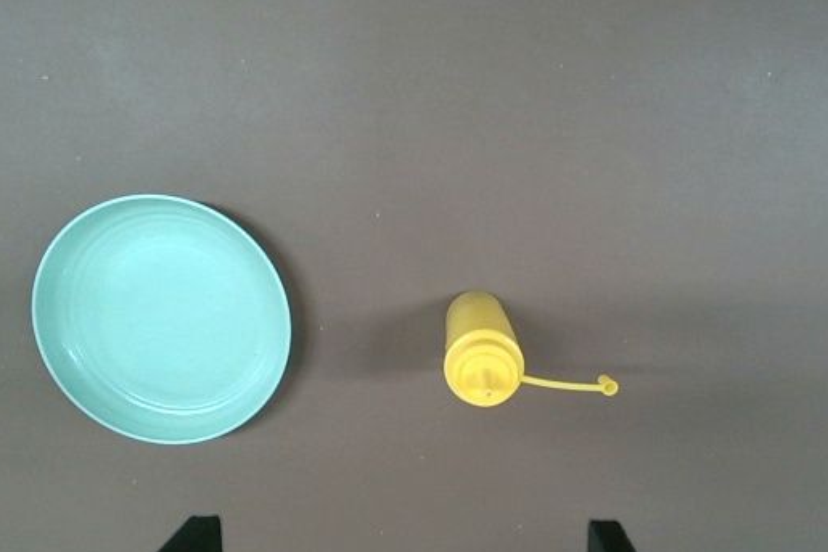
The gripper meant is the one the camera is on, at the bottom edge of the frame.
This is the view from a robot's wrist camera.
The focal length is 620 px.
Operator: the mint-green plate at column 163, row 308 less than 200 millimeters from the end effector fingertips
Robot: nope
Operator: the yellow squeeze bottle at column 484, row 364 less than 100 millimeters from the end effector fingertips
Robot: nope
